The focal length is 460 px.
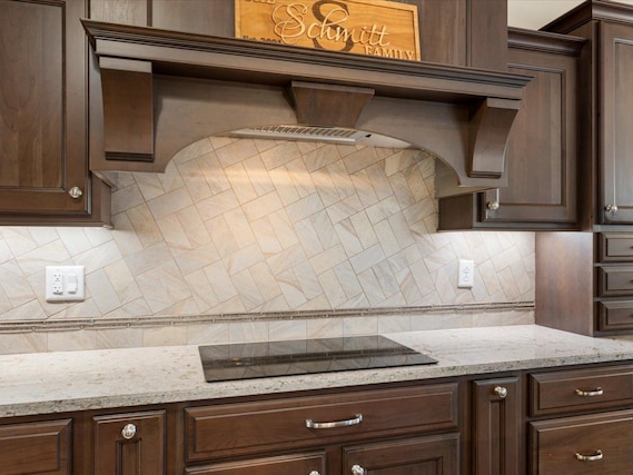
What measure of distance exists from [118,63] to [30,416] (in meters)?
0.97

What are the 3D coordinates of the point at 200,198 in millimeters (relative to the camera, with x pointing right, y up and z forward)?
(-465, 156, 1867)

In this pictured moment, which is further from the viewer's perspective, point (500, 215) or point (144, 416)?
point (500, 215)

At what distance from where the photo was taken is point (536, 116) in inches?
76.6

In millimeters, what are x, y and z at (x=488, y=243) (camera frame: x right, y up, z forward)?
(836, -27, 2227)

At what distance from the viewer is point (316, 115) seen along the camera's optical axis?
1.54 m

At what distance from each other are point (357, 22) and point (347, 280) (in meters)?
1.03

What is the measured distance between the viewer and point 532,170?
1.94m

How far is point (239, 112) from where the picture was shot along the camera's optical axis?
151 centimetres

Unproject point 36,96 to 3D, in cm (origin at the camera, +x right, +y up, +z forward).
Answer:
(-85, 43, 142)

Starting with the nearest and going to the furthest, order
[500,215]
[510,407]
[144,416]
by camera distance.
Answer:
[144,416]
[510,407]
[500,215]

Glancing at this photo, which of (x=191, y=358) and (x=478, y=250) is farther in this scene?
(x=478, y=250)

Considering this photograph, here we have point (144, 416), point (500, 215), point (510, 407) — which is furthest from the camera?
point (500, 215)

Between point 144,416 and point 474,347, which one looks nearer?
point 144,416

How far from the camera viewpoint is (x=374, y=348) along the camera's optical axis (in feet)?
5.76

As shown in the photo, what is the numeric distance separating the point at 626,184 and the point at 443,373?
123 centimetres

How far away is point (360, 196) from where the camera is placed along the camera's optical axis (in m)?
2.05

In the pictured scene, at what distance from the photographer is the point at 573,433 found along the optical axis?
1.66 m

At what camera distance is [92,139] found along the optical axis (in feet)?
4.70

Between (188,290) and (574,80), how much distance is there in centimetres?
186

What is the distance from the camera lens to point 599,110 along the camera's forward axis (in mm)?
1937

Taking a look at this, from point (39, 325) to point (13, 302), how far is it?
0.12 metres

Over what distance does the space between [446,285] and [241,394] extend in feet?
3.93
